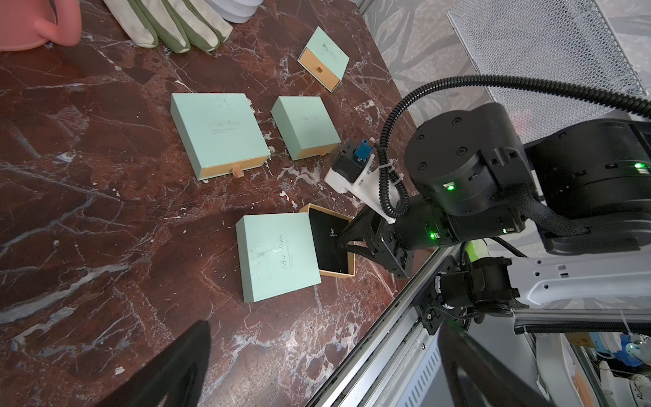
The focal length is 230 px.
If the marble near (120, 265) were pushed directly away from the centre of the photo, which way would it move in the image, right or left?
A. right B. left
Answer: B.
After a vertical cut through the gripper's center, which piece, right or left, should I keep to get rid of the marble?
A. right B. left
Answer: A.
